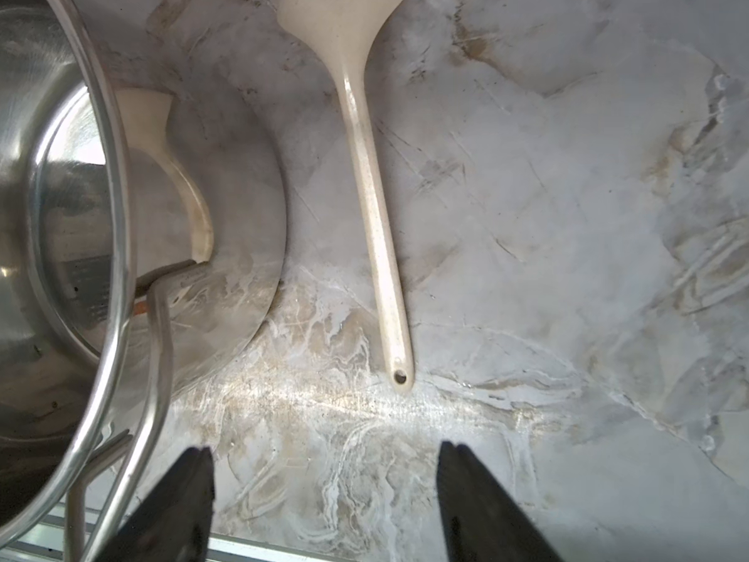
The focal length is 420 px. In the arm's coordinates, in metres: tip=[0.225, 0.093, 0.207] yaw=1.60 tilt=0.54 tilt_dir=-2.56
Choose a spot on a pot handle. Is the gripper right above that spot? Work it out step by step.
Pot handle: at (143, 439)
Going straight down, the gripper lands at: (419, 306)
Error right in the image ≈ -0.073 m
Error up in the image ≈ -0.016 m
Image right, in the arm's axes = (cos(yaw), sin(yaw)) = (cos(1.60), sin(1.60)) = (-0.029, 1.000)
Image up, in the arm's axes = (-sin(yaw), cos(yaw)) = (-1.000, -0.029)
Move = error right × image right + error up × image up = -0.073 × (-0.029, 1.000) + (-0.016) × (-1.000, -0.029) = (0.018, -0.073) m
Goal = tip + move = (0.225, 0.093) + (0.018, -0.073) = (0.243, 0.020) m
Length of the move = √(0.018² + (-0.073)²) = 0.075 m
Lined up (within 0.02 m)? 0.075 ≥ 0.02, so no
